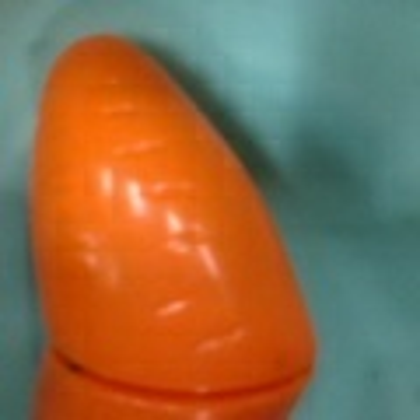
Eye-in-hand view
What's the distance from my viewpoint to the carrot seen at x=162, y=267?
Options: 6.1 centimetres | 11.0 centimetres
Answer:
6.1 centimetres
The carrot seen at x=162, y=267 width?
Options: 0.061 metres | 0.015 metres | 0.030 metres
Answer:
0.030 metres
